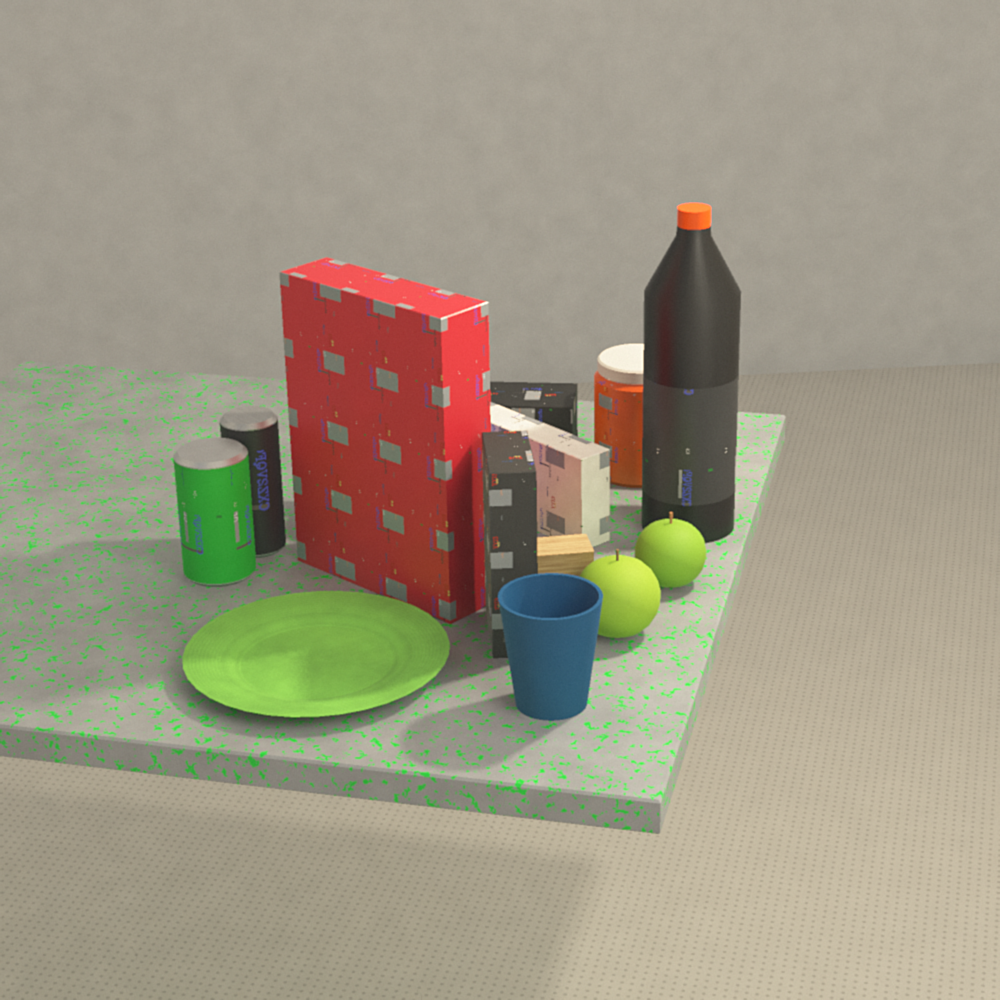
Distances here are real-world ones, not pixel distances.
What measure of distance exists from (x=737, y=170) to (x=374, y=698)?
2821 millimetres

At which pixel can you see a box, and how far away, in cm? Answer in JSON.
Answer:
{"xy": [507, 520], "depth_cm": 168.2}

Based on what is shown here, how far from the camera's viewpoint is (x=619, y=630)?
1736 mm

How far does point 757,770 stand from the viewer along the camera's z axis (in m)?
2.980

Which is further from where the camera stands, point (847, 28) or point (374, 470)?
point (847, 28)

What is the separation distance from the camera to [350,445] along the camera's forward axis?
180.8 cm

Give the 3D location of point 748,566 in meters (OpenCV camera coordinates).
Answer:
(0.432, 0.115, 3.595)

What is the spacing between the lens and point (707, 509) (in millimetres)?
1919

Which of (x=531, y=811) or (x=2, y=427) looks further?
(x=2, y=427)

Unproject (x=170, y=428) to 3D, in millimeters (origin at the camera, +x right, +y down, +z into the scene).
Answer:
(-354, -77, 2222)

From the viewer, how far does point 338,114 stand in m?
4.158

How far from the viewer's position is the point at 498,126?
4.196 m

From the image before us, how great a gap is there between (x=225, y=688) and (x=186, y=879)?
45.54 inches

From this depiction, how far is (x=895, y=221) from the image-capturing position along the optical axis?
435.1 cm

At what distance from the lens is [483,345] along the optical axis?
1.725m

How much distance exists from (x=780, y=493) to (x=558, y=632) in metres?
2.339

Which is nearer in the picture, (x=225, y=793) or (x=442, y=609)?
(x=442, y=609)

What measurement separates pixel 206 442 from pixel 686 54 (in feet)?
8.339
